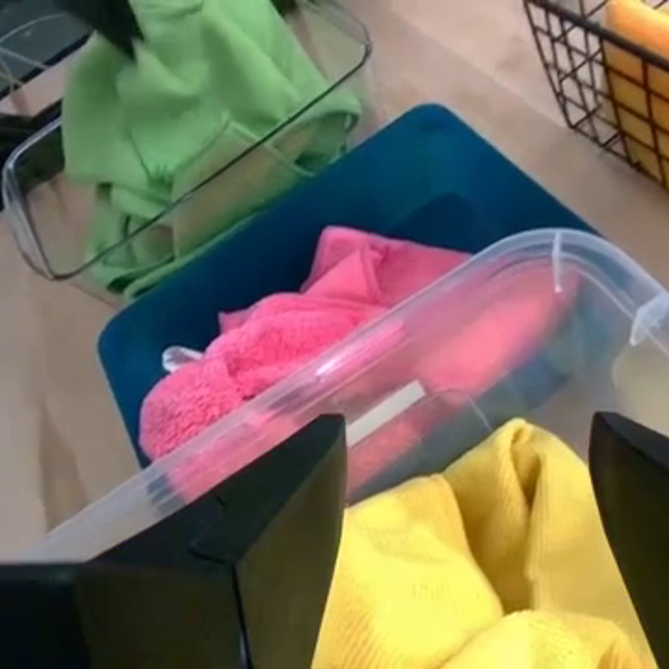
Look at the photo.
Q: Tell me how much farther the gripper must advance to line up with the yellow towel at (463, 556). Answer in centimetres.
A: Something like 8.8 cm.
